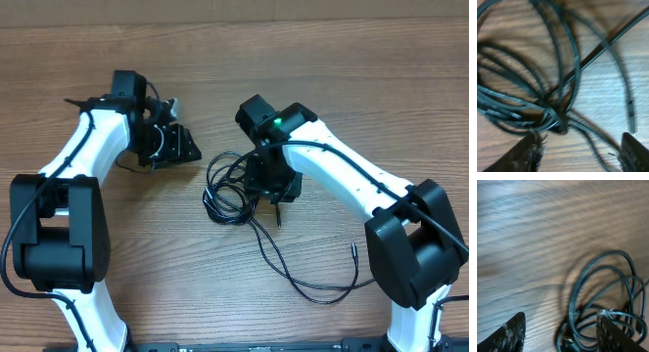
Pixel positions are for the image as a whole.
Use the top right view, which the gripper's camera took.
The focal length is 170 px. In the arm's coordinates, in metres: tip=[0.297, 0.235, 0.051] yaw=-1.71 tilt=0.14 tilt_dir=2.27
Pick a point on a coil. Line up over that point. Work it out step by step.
Coil: at (508, 64)
Spot straight below the gripper: (590, 85)
Offset right in the picture ~ -0.071 m
Offset up in the picture ~ 0.016 m
Picture right, in the arm's axes = (cos(yaw), sin(yaw)) = (cos(-1.71), sin(-1.71)) = (-0.139, -0.990)
Picture up, in the arm's axes = (-sin(yaw), cos(yaw)) = (0.990, -0.139)
Move = offset right * picture right + offset up * picture up = -0.071 * (-0.139, -0.990) + 0.016 * (0.990, -0.139) = (0.026, 0.068) m
Target = tip + move = (0.297, 0.235) + (0.026, 0.068) = (0.323, 0.303) m
Length of the move = sqrt(0.026**2 + 0.068**2) = 0.073 m
Already lined up (within 0.02 m)? 0.073 >= 0.02, so no
